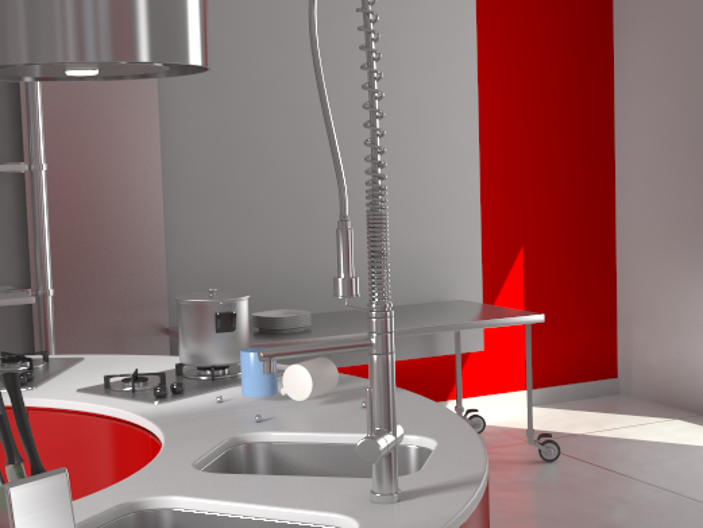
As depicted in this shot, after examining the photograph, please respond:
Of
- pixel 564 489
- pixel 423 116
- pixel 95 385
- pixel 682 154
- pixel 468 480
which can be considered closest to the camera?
pixel 468 480

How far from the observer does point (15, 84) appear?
5064mm

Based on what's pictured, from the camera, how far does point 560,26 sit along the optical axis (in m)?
6.63

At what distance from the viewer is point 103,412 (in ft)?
8.80

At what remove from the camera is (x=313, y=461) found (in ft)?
7.74

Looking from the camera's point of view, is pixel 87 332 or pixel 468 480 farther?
pixel 87 332

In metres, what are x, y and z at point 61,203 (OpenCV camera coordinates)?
(-1.24, -0.26, 5.11)

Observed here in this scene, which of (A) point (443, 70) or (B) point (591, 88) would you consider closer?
(A) point (443, 70)

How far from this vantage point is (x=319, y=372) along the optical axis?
257cm

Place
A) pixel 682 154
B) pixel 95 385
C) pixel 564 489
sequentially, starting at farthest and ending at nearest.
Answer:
1. pixel 682 154
2. pixel 564 489
3. pixel 95 385

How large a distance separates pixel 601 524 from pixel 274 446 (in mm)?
2516

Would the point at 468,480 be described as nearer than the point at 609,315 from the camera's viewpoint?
Yes

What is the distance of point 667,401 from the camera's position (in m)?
6.60

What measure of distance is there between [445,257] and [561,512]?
1716 mm

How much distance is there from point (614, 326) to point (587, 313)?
0.21m

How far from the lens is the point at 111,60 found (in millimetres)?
2702

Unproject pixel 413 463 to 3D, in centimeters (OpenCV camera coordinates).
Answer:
(12, 39, 231)

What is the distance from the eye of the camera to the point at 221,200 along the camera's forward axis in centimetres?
551

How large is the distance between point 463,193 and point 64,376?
11.0 feet

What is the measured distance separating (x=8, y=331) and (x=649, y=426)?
3208 millimetres

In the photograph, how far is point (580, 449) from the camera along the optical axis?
571cm

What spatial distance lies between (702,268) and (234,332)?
13.0 ft

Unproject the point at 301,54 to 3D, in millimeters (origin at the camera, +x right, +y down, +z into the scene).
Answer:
(-235, -985, 5637)
